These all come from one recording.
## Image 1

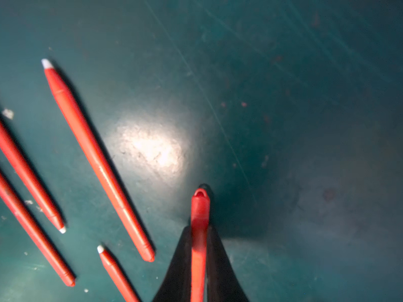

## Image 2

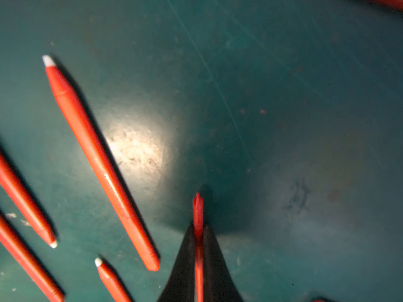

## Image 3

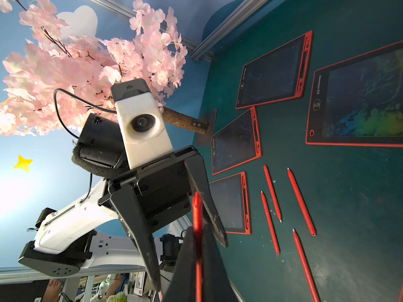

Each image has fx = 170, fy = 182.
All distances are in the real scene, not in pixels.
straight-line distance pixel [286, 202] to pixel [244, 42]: 517 mm
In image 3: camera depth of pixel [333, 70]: 319 mm
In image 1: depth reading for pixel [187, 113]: 73 mm
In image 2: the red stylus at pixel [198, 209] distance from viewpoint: 87 mm
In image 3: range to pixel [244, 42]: 594 mm
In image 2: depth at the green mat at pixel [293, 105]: 70 mm
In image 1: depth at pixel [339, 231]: 85 mm
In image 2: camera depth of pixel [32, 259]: 108 mm
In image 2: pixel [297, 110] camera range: 71 mm
